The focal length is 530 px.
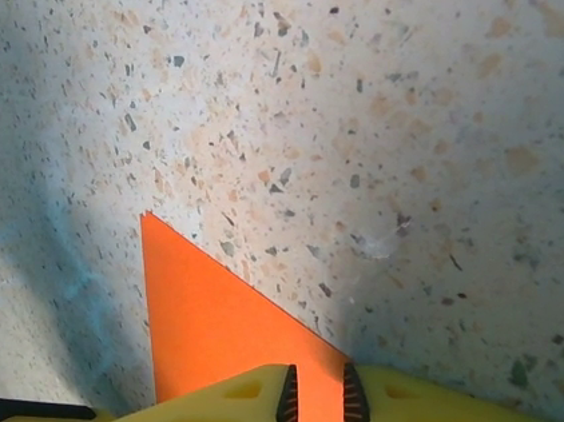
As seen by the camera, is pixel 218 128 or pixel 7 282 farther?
pixel 7 282

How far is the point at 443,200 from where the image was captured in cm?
6.9

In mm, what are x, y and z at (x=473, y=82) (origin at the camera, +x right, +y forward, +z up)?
(23, 61, 15)

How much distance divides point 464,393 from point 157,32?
87 millimetres

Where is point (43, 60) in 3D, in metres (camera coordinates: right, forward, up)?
(-0.068, 0.152, 0.043)

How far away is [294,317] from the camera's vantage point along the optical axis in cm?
10.2

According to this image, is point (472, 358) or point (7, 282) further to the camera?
point (7, 282)

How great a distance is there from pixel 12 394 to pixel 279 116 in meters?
0.356

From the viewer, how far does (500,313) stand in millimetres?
68

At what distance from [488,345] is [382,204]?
2.4 centimetres

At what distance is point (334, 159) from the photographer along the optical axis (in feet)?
0.267

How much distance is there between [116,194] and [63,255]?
0.063 m

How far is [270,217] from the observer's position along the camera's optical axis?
9.8 cm

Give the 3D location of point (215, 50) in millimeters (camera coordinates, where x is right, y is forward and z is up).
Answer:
(-12, 94, 29)

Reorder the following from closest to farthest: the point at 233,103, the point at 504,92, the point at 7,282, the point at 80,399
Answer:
the point at 504,92 < the point at 233,103 < the point at 80,399 < the point at 7,282

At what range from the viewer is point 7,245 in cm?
24.7

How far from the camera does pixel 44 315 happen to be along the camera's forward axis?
23.9cm

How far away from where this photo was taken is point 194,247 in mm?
122

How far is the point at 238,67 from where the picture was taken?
9.1cm

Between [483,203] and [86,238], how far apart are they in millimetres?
138

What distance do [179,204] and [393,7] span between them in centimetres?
7.1

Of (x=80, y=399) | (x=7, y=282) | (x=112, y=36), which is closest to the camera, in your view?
(x=112, y=36)

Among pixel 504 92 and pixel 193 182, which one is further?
pixel 193 182
